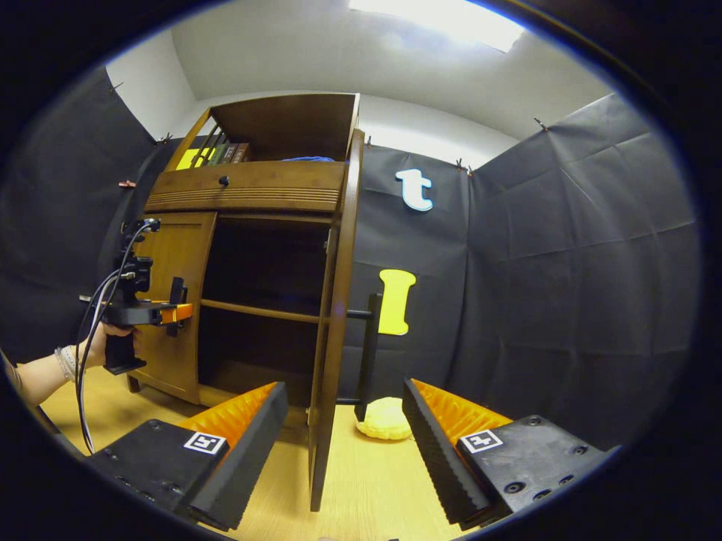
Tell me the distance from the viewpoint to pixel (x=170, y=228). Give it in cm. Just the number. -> 44.4
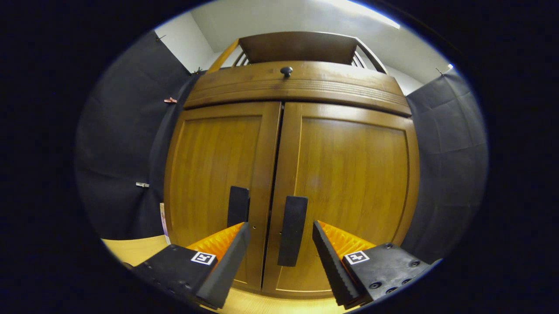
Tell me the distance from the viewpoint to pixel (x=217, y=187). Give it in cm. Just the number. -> 23.6
